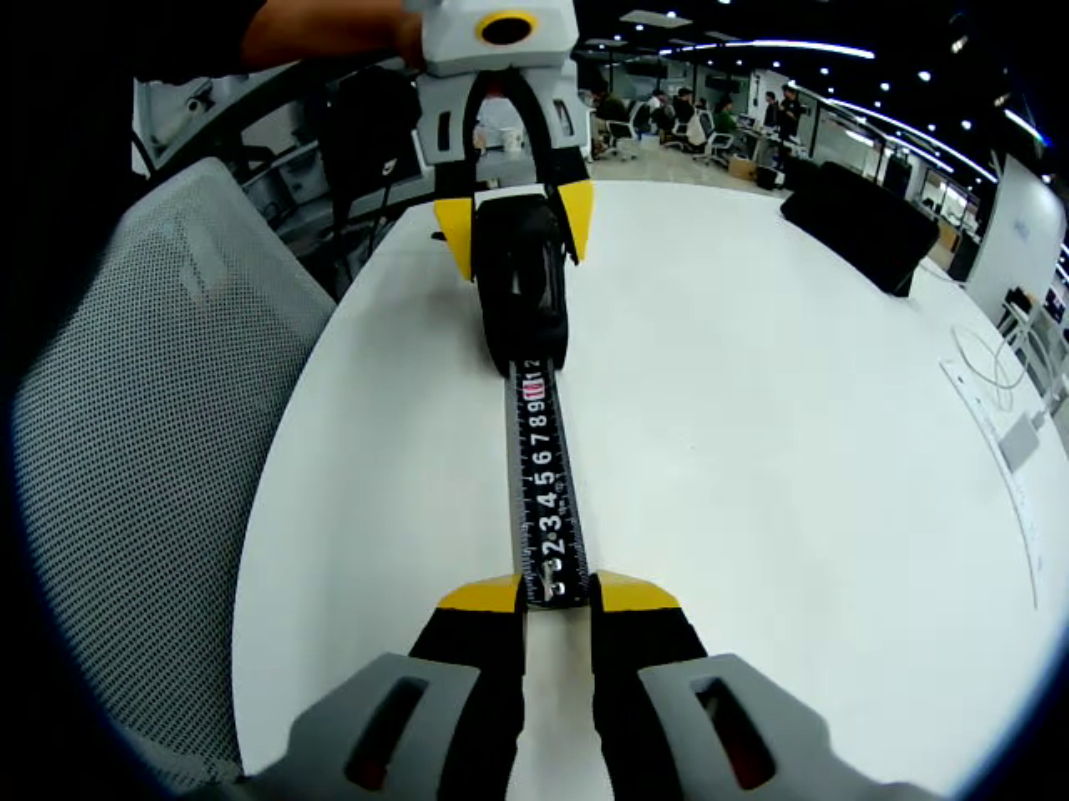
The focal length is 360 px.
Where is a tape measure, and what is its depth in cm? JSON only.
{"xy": [543, 493], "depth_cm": 13.7}
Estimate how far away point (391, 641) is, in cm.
10.9
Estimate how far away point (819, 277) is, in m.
0.271
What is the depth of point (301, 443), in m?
0.175
